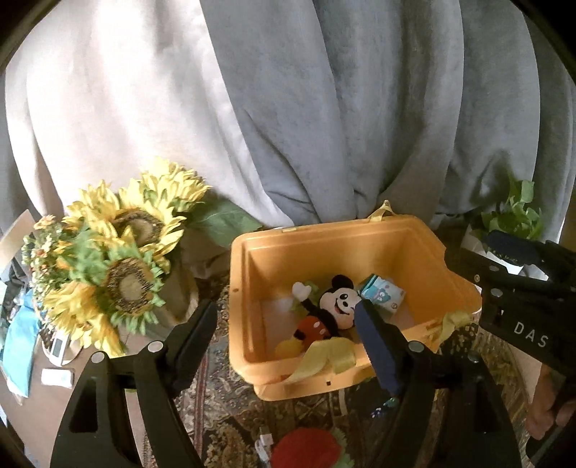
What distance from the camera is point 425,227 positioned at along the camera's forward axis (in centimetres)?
29.7

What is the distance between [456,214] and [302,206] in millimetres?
360

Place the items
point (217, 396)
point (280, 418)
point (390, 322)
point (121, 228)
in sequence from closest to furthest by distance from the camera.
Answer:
point (121, 228), point (280, 418), point (217, 396), point (390, 322)

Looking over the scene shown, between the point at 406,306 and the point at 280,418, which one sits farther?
the point at 406,306

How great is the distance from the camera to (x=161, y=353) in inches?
2.55

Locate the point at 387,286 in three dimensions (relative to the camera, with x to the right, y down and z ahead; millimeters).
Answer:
(174, 72, 343)

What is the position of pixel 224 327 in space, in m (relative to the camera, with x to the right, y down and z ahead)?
(-0.105, 0.141, 0.349)

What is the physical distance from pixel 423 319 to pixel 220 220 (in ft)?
1.148

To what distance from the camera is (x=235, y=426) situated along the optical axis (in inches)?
8.68

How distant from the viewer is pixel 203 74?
0.236m

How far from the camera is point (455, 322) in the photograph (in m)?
0.168

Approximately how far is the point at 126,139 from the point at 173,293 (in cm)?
24.5

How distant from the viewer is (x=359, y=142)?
268 millimetres

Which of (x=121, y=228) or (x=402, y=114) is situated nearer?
(x=121, y=228)

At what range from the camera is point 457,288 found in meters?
0.220

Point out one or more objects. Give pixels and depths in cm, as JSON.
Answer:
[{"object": "small blue-and-white soft cube", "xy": [381, 295], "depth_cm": 33.1}, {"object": "sunflower bouquet", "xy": [115, 266], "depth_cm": 14.4}, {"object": "Mickey Mouse plush", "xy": [329, 310], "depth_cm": 28.2}, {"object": "yellow ribbon", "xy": [324, 356], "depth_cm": 16.2}, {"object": "orange plastic bin", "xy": [248, 288], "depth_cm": 25.0}]

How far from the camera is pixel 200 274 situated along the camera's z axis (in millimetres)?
428

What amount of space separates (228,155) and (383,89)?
0.242 meters
